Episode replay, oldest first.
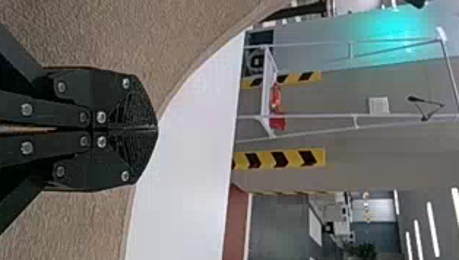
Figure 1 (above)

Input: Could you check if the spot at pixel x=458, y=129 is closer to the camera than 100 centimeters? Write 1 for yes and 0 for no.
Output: 0
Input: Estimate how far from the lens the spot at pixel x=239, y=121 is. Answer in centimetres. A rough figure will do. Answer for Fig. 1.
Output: Somewhere near 232 centimeters.
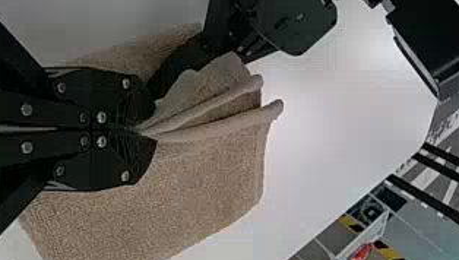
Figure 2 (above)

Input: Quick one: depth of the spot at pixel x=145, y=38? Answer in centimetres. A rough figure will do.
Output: 27 centimeters.
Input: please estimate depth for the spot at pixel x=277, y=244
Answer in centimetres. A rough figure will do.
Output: It's about 52 centimeters away.
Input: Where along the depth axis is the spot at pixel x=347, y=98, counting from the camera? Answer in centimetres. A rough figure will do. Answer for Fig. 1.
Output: 212 centimeters.
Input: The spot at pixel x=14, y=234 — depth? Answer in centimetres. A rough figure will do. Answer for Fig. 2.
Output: Depth: 28 centimeters.
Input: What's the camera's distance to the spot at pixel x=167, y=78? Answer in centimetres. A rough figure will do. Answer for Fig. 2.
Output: I'd estimate 27 centimeters.
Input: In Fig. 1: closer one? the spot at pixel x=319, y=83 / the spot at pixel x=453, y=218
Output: the spot at pixel x=319, y=83
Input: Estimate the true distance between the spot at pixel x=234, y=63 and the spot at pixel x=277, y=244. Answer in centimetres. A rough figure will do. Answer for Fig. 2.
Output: ~37 centimeters
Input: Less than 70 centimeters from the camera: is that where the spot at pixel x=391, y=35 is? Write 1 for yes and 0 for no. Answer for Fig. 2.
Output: 1
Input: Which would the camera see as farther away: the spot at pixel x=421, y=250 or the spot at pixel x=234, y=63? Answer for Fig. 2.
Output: It would be the spot at pixel x=421, y=250.
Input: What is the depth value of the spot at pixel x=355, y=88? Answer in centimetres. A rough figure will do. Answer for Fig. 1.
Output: I'd estimate 212 centimeters.
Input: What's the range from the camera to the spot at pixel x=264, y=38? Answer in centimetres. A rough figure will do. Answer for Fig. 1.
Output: That's 269 centimeters.
